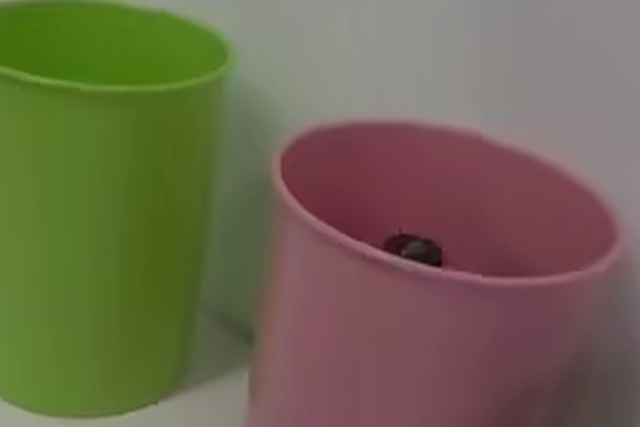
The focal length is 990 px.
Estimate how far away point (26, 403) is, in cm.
61.5
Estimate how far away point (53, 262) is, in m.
0.560
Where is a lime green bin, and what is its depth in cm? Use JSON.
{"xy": [86, 167], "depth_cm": 52.6}
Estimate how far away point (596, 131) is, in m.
0.485
